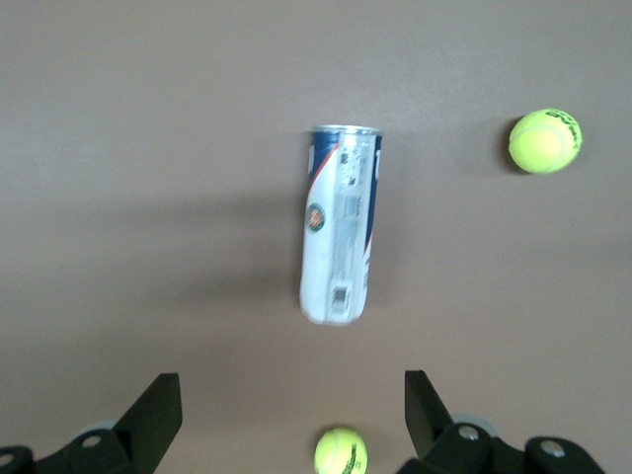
> how wide would u say the can located at (343, 170) is
(Unit: mm)
72 mm
> Estimate depth: the can located at (343, 170). (Unit: mm)
379 mm
> So how long's the can located at (343, 170) in mm?
206 mm
